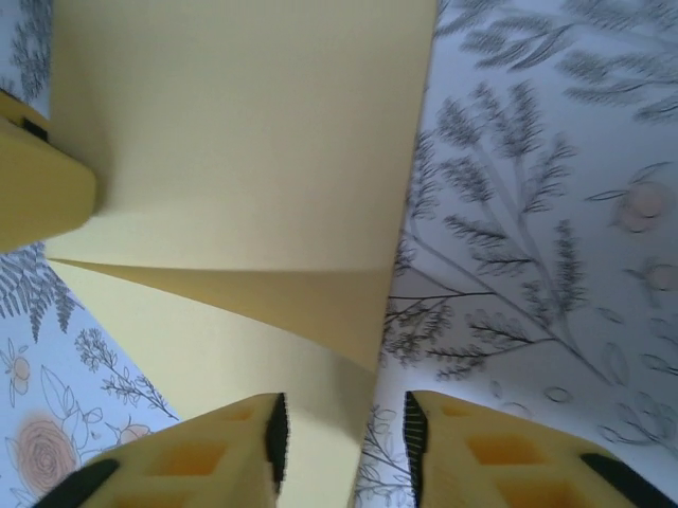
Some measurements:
Seen from the camera, the spot at pixel (x=213, y=264) lies at a depth of one hundred forty-four millimetres.
The estimated depth of the spot at pixel (x=578, y=413) from the camera is one hundred fourteen millimetres.
From the viewpoint of this photo, the spot at pixel (x=201, y=179) is one hundred forty-two millimetres away.
